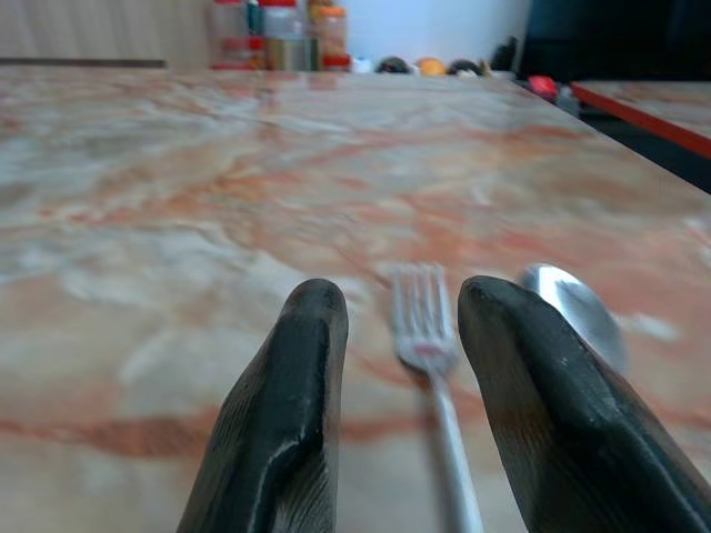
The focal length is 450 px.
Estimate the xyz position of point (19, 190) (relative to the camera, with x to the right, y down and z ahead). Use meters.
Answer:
(-0.233, -0.050, 0.311)

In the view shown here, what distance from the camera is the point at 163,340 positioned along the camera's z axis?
0.180 meters

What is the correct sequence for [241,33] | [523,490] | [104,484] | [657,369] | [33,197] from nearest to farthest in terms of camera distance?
[523,490] < [104,484] < [657,369] < [33,197] < [241,33]

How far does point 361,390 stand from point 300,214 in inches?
5.94

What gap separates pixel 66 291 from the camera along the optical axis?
0.207 m

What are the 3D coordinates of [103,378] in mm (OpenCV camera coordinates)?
(-91, 42, 162)

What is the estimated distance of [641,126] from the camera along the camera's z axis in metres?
0.583

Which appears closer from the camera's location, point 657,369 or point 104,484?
point 104,484

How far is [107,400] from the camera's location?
0.154m

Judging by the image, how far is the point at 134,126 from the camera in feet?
1.514

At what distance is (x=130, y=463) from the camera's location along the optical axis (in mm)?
134

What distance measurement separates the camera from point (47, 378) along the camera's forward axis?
0.532ft

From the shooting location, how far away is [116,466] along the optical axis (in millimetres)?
133

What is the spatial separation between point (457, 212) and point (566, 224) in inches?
2.68

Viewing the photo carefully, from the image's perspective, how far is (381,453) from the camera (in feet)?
0.451

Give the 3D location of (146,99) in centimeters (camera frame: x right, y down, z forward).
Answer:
(-26.5, -20.9, 57.0)

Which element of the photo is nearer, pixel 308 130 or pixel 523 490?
pixel 523 490

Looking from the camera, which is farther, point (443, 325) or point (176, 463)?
point (443, 325)

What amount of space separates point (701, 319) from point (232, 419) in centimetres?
22.1

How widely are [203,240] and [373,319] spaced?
0.382ft

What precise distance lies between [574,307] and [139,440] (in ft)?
0.535

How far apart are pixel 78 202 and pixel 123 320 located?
0.148 meters

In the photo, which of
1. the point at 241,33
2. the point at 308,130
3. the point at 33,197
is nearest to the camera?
the point at 33,197
